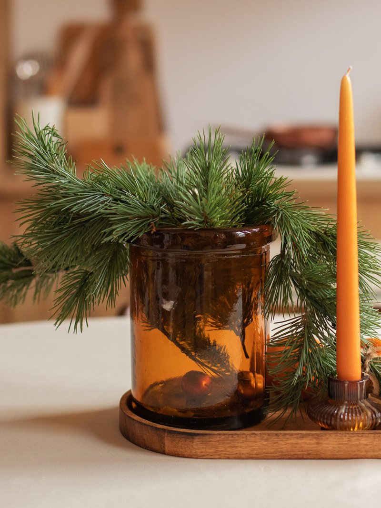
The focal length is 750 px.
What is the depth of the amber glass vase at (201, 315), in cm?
57.8
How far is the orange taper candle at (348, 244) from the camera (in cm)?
53.8
